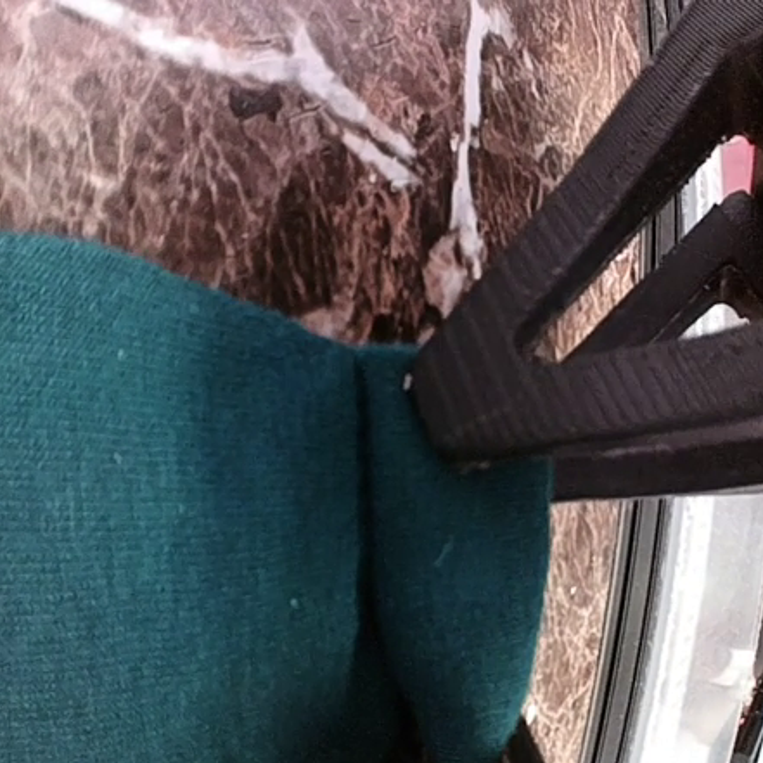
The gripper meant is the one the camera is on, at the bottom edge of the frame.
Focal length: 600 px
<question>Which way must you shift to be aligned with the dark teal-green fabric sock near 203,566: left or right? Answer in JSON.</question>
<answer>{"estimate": "left"}</answer>
